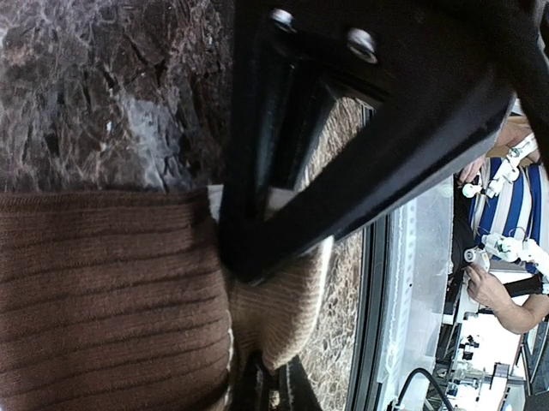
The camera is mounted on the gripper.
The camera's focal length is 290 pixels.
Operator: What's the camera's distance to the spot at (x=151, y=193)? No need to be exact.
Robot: about 3in
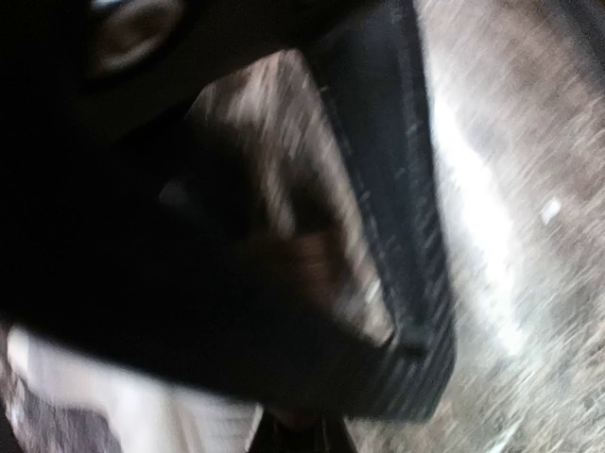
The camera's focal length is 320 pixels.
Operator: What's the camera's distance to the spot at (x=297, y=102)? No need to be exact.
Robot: about 4in
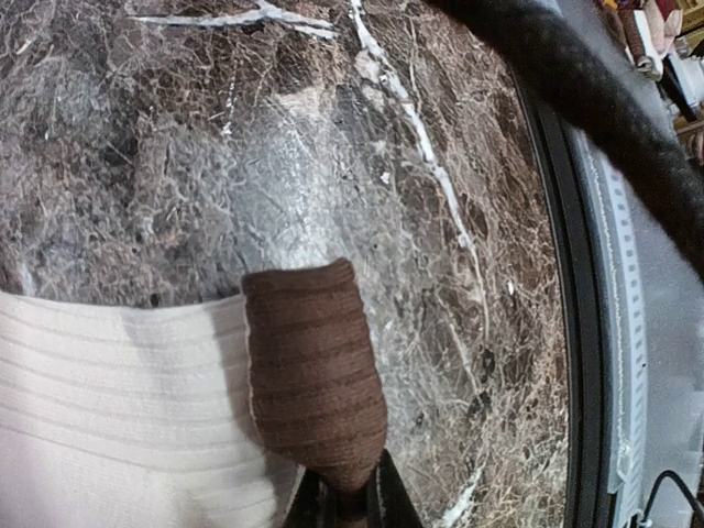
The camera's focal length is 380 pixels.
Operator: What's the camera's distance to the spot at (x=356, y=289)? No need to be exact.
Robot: about 3in
